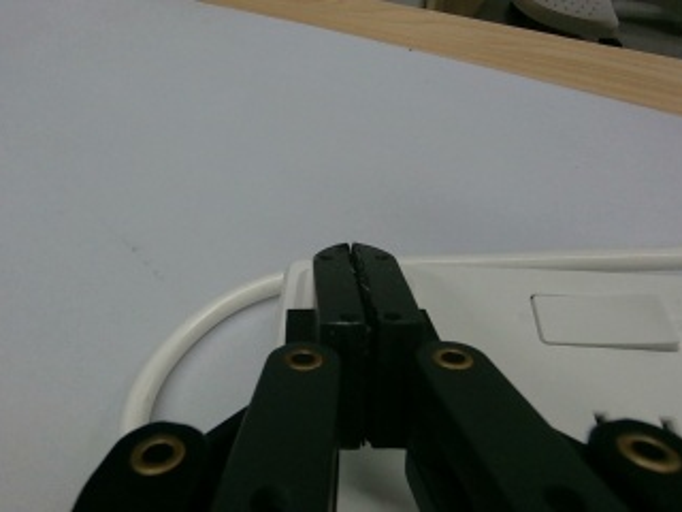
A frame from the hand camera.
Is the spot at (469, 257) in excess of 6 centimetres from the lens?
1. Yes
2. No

1

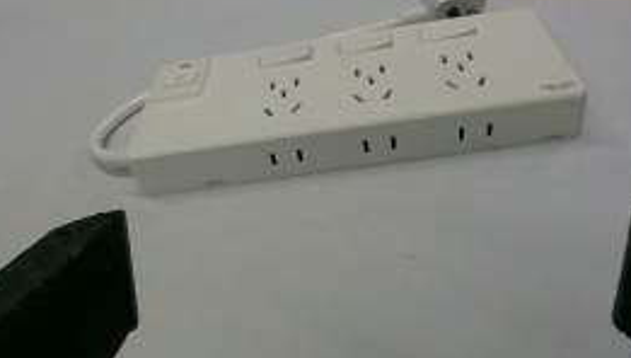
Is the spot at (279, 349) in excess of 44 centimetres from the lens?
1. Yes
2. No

2

